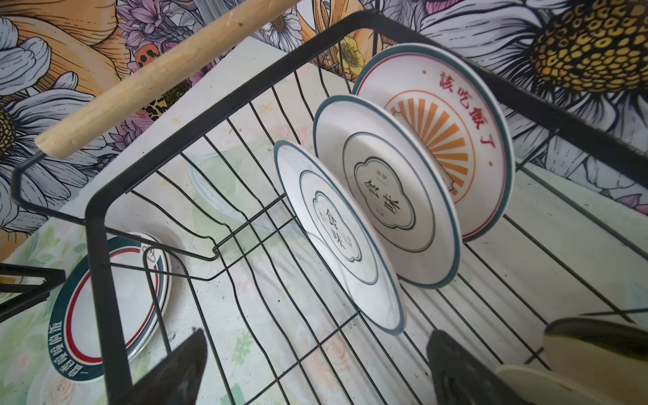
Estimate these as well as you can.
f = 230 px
Q: What is the forward (approach-axis) distance from the jaw tips to the wooden handle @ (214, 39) in centimeters? Digits only.
A: 15.1
Q: How far apart sideways are the gripper tips and the wooden handle, and in what direction in centimeters?
A: 7.6 left
